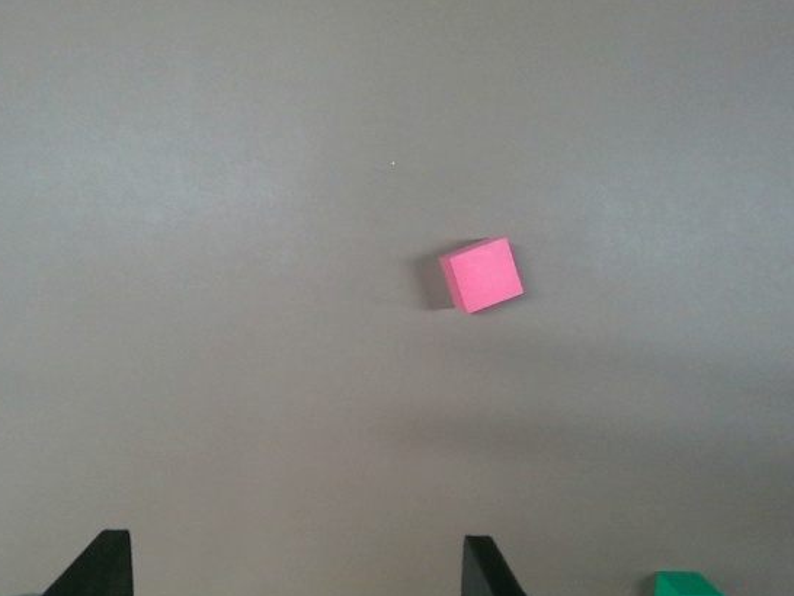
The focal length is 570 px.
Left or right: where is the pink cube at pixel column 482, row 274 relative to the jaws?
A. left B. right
B.
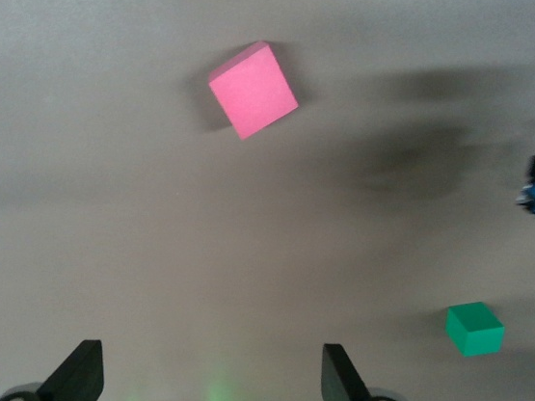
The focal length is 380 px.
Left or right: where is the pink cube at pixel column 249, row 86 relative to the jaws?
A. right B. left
A.
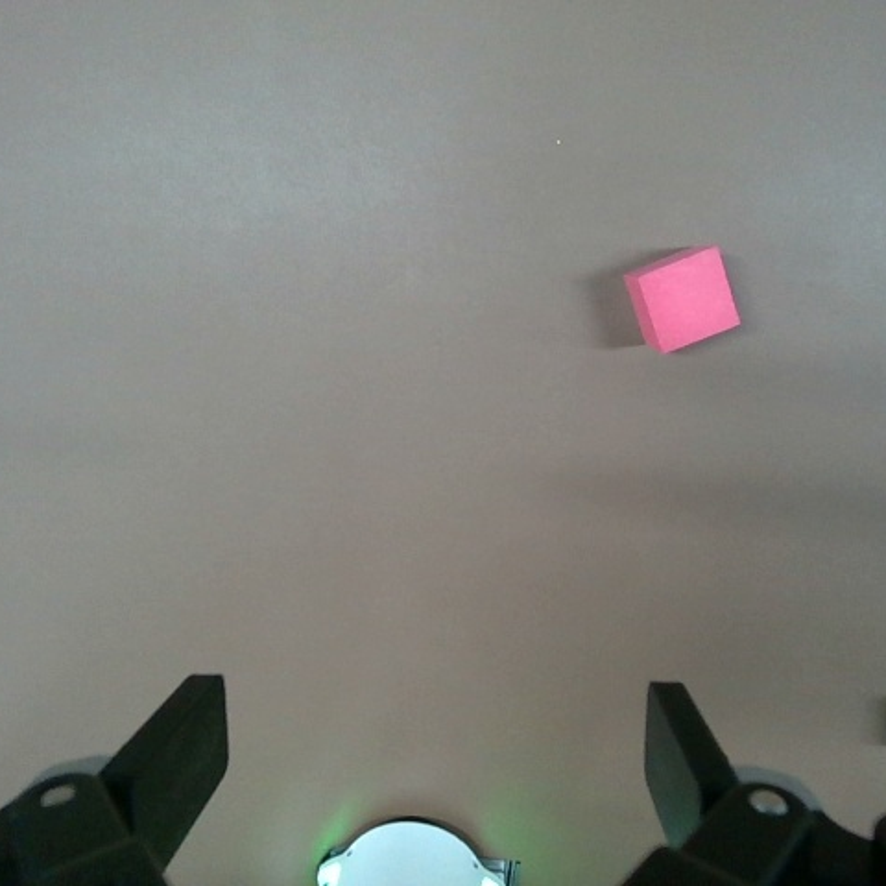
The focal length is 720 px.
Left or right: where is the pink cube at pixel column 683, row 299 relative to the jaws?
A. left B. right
B.
